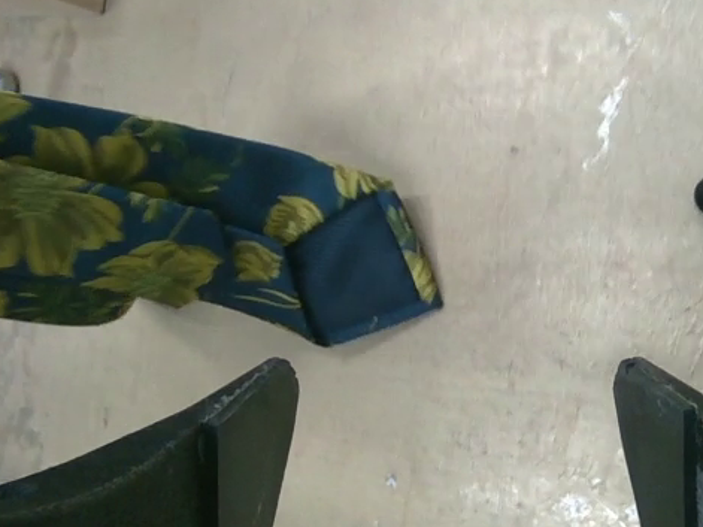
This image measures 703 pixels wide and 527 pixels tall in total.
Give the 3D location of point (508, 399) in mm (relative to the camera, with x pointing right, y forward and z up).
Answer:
(55, 222, -48)

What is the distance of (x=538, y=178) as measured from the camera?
0.710ft

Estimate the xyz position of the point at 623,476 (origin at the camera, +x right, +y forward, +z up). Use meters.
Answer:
(0.086, 0.191, -0.068)

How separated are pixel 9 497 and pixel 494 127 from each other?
190 millimetres

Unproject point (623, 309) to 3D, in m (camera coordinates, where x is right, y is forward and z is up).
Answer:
(0.085, 0.193, -0.014)

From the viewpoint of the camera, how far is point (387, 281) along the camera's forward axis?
24.8cm

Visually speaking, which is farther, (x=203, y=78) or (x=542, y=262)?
(x=203, y=78)

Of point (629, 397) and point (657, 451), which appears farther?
point (629, 397)

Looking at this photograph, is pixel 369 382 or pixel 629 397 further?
pixel 369 382

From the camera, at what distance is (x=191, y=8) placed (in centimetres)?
36.3

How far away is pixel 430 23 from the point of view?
251mm

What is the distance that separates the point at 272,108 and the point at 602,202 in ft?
0.565

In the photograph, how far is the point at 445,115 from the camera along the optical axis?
0.245 meters

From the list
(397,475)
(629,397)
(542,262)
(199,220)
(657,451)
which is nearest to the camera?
(657,451)

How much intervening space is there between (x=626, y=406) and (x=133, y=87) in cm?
35.2

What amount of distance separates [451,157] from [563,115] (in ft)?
0.154

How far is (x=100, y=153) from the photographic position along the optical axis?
227 mm

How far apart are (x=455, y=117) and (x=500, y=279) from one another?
0.063 meters

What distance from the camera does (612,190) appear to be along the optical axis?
0.646 feet

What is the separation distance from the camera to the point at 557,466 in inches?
8.17

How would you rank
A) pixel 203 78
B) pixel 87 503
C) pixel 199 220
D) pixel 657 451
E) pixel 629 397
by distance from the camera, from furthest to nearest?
1. pixel 203 78
2. pixel 199 220
3. pixel 629 397
4. pixel 657 451
5. pixel 87 503

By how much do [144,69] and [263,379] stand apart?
31.3cm

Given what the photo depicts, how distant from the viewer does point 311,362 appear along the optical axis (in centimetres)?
29.5
